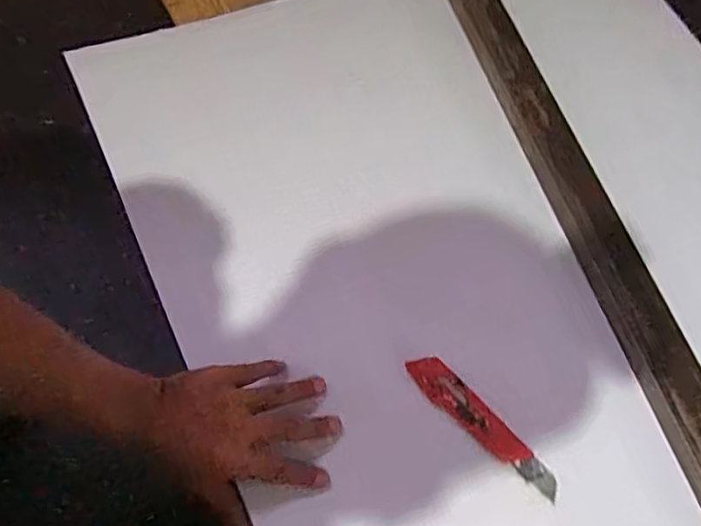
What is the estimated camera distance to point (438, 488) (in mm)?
563

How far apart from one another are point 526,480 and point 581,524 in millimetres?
58

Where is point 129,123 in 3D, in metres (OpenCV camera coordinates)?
(-0.231, -0.147, 0.679)

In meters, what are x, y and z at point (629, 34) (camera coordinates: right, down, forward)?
(0.420, -0.344, 0.919)

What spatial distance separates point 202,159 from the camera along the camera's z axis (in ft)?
2.23

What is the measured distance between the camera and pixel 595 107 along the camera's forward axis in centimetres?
96.3

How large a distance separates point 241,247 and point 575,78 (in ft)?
1.98

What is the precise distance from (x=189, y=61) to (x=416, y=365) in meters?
0.41

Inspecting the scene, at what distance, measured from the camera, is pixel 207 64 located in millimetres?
702

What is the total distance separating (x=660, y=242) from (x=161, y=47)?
75.2 centimetres

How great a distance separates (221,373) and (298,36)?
0.39 meters

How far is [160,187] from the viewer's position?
67.0 centimetres

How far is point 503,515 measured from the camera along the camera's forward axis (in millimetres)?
555

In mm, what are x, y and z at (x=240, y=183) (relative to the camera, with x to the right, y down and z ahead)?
(-116, -84, 678)

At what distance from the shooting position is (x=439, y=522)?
55.2cm

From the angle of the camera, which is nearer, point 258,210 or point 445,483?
point 445,483

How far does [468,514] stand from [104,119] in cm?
52.9

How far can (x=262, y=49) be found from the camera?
70.8cm

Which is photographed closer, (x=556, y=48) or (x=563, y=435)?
(x=563, y=435)

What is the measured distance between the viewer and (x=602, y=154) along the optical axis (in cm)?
97.1

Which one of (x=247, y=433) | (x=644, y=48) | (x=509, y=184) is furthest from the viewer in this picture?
(x=644, y=48)

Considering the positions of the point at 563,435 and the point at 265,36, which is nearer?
the point at 563,435

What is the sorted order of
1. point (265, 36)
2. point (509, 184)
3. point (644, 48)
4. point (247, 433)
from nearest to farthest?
point (247, 433), point (509, 184), point (265, 36), point (644, 48)
